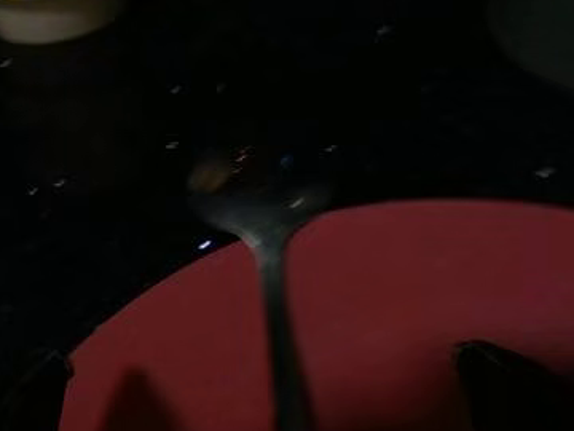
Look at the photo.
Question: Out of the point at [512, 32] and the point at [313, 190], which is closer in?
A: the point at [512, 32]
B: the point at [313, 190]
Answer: B

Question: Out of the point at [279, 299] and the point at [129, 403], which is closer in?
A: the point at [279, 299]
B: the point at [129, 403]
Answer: B

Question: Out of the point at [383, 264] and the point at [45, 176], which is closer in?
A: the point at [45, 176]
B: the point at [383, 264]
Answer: B

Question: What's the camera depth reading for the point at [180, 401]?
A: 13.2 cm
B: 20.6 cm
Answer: A

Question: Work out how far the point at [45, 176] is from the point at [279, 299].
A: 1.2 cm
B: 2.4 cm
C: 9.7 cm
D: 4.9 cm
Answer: C

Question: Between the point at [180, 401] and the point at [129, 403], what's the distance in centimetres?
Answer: 1.1 cm.

